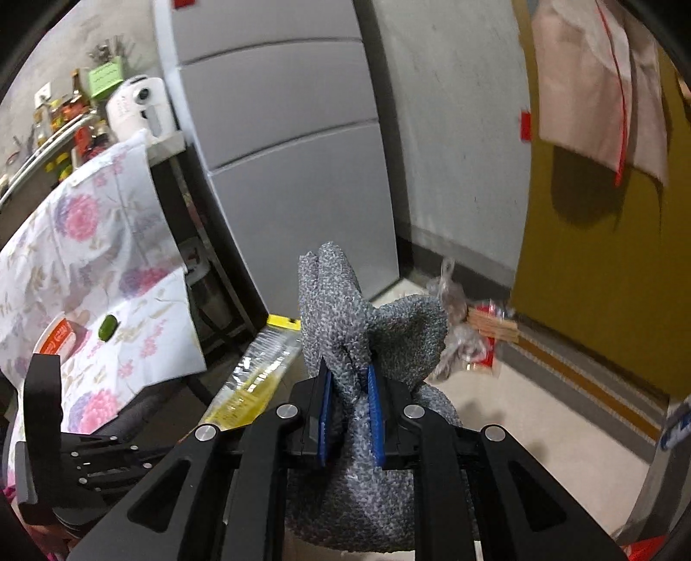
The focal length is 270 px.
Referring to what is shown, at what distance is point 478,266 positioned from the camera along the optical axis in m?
0.80

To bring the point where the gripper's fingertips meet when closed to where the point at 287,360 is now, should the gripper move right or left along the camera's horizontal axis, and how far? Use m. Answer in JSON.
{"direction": "left", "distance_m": 0.052}

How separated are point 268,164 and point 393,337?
57.0 cm

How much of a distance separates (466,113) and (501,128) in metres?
0.10

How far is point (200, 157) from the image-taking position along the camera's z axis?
454 mm

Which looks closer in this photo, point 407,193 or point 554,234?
point 554,234

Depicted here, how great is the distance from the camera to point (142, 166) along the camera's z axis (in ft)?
1.30

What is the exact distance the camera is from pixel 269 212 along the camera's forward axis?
1.984 ft

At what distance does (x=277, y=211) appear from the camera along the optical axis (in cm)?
61.6

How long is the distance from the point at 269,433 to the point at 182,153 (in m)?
0.76

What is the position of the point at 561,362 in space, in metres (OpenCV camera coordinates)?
(0.651, 0.209, 0.601)

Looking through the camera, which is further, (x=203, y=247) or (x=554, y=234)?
(x=203, y=247)

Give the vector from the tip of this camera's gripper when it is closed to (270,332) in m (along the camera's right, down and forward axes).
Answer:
(-0.076, 0.000, 0.119)

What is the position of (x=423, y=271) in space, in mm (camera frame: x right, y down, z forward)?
(302, -93, 1034)

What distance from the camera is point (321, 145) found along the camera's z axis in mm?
600

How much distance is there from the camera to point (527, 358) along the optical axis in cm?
65.8

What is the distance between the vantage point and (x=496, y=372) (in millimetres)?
659

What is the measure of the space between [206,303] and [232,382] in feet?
2.27

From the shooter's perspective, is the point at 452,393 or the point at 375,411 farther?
the point at 452,393

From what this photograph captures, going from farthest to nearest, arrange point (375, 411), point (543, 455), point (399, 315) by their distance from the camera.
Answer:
point (543, 455), point (399, 315), point (375, 411)

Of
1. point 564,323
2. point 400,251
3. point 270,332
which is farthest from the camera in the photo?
point 400,251

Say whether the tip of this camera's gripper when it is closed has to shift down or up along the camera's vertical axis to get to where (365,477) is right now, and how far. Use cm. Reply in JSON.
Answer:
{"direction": "down", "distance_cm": 2.5}

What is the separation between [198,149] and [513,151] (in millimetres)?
730

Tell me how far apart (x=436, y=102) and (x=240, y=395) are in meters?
0.80

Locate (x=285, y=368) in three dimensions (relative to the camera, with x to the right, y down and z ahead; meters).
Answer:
(-0.051, 0.060, 0.208)

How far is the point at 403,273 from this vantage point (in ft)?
3.49

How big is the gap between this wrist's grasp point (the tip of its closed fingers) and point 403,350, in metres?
0.03
